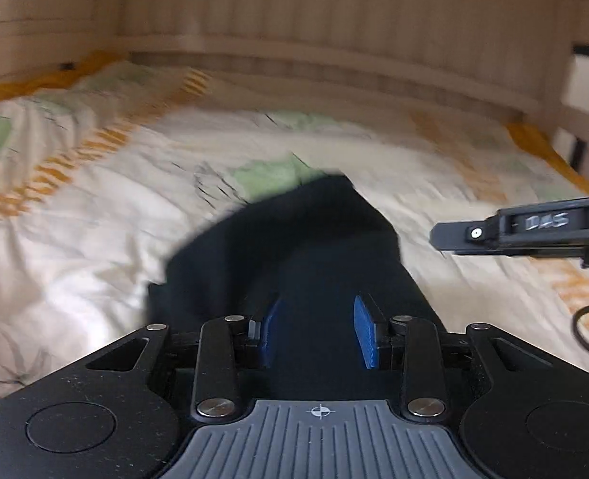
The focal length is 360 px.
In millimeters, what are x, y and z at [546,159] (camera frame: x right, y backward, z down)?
(861, -976, -267)

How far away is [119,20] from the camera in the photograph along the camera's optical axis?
1.161m

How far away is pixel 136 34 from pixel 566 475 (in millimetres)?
1625

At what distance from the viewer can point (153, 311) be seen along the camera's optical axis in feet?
0.920

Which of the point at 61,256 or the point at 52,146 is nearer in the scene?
the point at 61,256

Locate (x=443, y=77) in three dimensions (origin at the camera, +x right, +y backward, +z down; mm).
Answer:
(565, -1183, -622)

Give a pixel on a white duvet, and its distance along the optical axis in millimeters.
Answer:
(84, 212), 424 millimeters

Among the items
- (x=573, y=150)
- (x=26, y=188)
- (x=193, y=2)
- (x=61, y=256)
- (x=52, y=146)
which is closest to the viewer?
(x=61, y=256)

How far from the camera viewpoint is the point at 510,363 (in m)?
0.078

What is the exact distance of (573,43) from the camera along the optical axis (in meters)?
0.925

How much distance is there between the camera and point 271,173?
0.649 metres

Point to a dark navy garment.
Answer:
(305,246)

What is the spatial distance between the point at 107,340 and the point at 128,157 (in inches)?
18.18

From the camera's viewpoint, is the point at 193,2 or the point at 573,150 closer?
the point at 573,150

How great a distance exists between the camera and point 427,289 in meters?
0.369

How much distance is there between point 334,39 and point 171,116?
709 millimetres

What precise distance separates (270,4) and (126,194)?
3.503 ft

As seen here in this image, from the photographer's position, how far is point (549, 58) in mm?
1091

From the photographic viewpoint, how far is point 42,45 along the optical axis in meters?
0.801
